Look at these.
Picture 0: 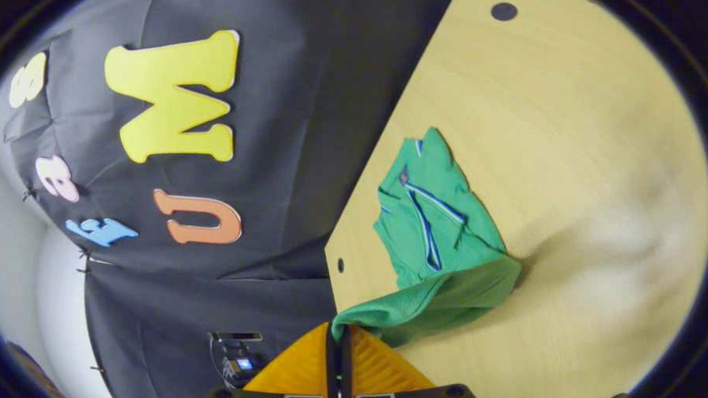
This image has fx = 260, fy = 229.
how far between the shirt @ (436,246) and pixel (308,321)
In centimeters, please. 85 cm
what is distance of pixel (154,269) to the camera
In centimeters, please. 88 cm
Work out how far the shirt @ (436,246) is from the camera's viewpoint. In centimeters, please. 38 cm
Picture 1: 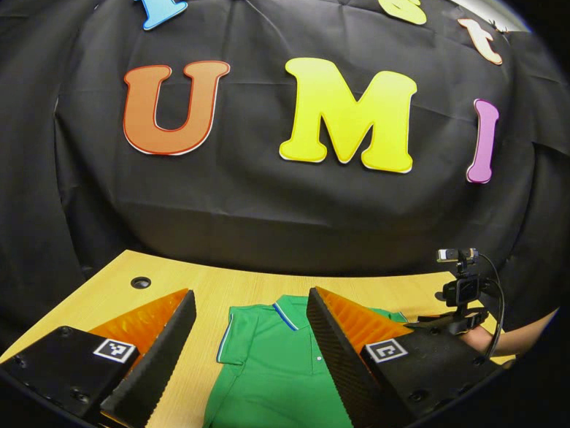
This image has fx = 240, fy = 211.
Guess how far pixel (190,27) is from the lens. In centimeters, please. 41 cm
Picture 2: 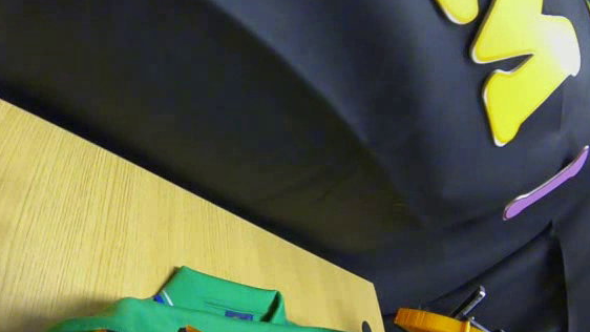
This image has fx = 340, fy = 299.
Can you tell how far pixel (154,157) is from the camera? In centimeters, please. 28 cm
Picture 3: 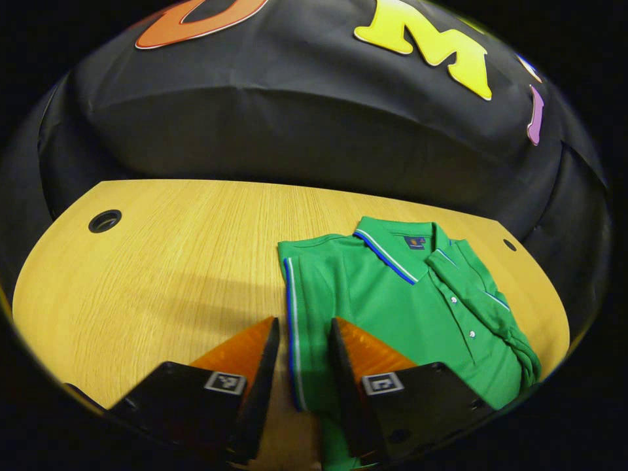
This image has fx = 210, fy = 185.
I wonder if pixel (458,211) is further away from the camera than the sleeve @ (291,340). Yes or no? yes
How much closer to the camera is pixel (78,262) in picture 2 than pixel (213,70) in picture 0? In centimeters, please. 19 cm
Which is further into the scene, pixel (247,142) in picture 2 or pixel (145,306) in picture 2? pixel (247,142) in picture 2
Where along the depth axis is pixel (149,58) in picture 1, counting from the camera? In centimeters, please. 43 cm
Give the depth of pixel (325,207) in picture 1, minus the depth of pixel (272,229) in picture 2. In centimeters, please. 12 cm
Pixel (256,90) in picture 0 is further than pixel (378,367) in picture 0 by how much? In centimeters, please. 36 cm
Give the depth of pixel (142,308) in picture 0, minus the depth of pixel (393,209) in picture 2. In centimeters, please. 35 cm
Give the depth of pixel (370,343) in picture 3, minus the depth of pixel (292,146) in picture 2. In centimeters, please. -21 cm
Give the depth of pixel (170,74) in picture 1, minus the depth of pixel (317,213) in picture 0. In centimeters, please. -35 cm
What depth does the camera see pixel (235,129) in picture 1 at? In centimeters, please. 51 cm
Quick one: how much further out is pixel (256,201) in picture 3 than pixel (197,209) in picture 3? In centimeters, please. 4 cm
